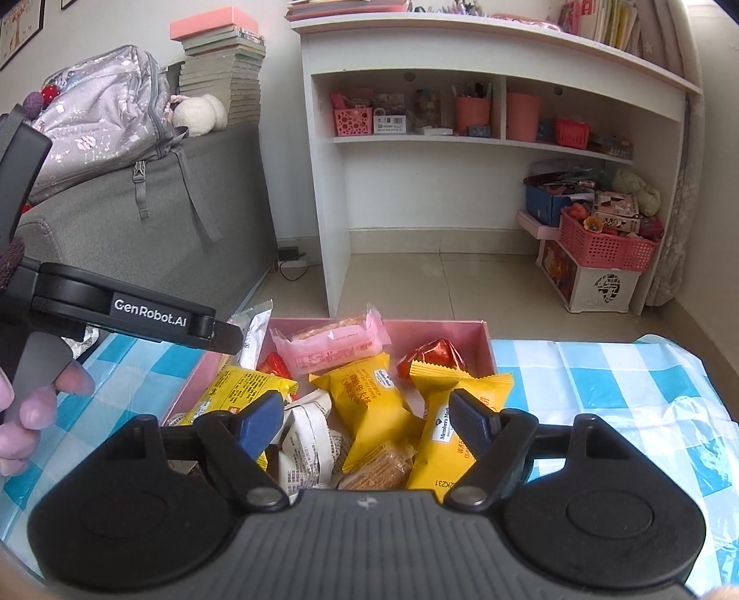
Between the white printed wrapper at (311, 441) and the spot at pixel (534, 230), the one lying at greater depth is the spot at pixel (534, 230).
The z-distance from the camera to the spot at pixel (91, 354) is 35.0cm.
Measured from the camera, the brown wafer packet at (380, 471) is 17.6cm away.
